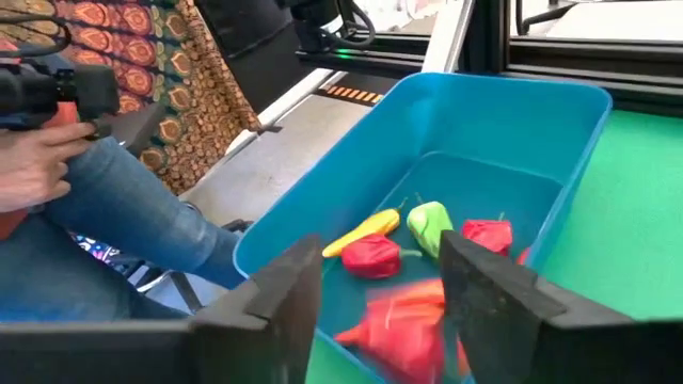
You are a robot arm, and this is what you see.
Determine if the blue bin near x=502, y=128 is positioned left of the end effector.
Nope
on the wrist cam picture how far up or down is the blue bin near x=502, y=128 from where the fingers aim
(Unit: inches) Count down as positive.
-0.6
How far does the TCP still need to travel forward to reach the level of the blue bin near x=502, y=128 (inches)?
5.3
